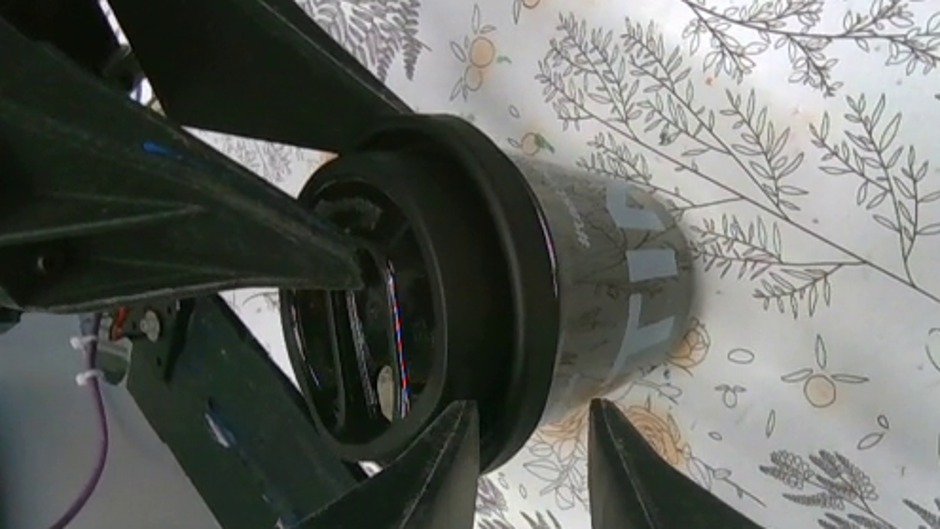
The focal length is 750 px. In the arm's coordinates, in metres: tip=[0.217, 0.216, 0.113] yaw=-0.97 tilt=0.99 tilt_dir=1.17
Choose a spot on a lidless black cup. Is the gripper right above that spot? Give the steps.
Lidless black cup: at (527, 283)
Spot straight below the gripper: (548, 412)
Gap right in the picture ≈ -0.001 m
Gap up in the picture ≈ 0.026 m
Picture right, in the arm's axes = (cos(yaw), sin(yaw)) = (cos(-0.97), sin(-0.97)) = (0.565, -0.825)
Picture up, in the arm's axes = (-sin(yaw), cos(yaw)) = (0.825, 0.565)
Move = gap right × picture right + gap up × picture up = -0.001 × (0.565, -0.825) + 0.026 × (0.825, 0.565) = (0.021, 0.016) m
Target = tip + move = (0.217, 0.216) + (0.021, 0.016) = (0.238, 0.232) m
Length of the move = √(0.021² + 0.016²) = 0.026 m
Lined up (within 0.02 m)? 0.026 ≥ 0.02, so no
